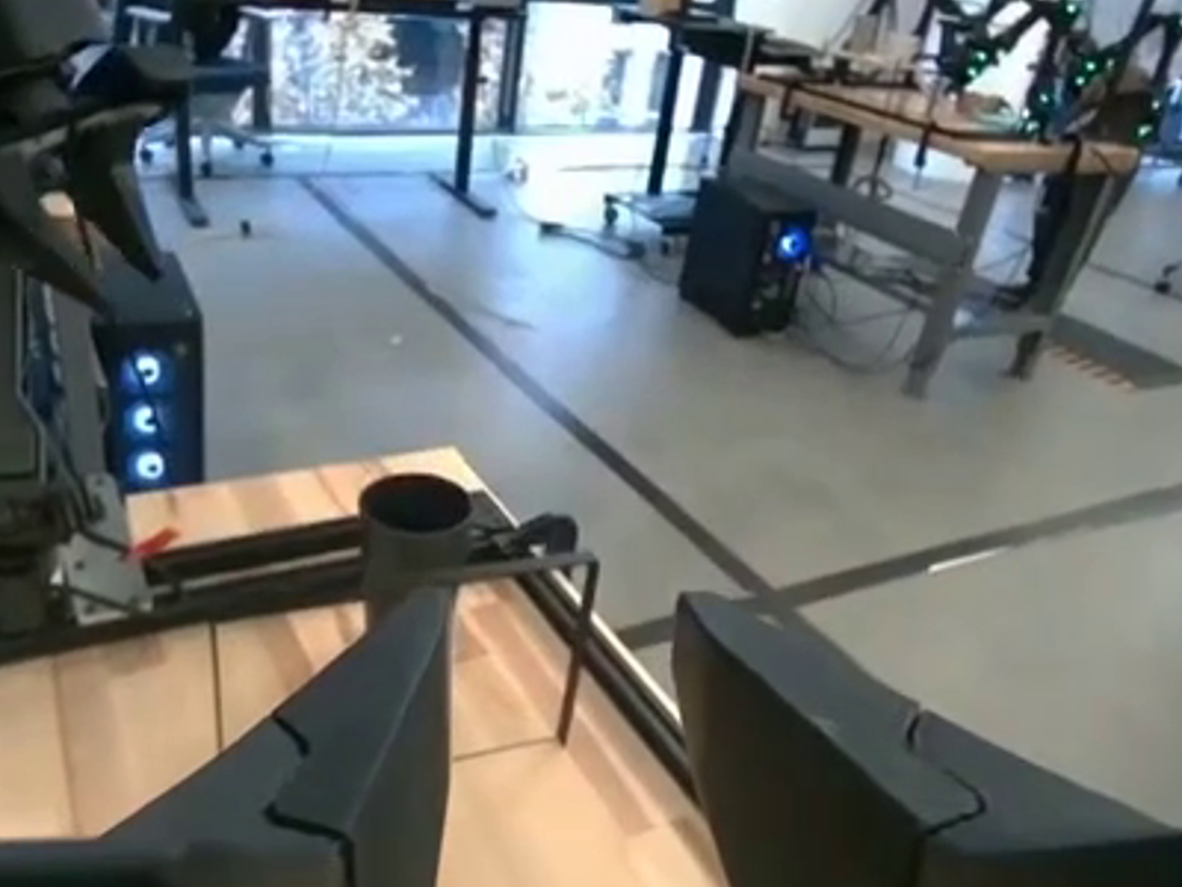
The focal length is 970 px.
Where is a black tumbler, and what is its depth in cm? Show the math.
Location: (418, 510)
Opposite edges: (364, 551), (467, 544)
Span in pixels = √((467 - 364)² + (551 - 544)²) = 103 px
Physical span ≈ 7.2 cm
Depth = focal length · physical span / span in pixels = 970 · 7.2 / 103 = 67.8 cm
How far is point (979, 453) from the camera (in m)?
3.086
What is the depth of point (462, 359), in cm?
337.9
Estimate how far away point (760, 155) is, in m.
4.303
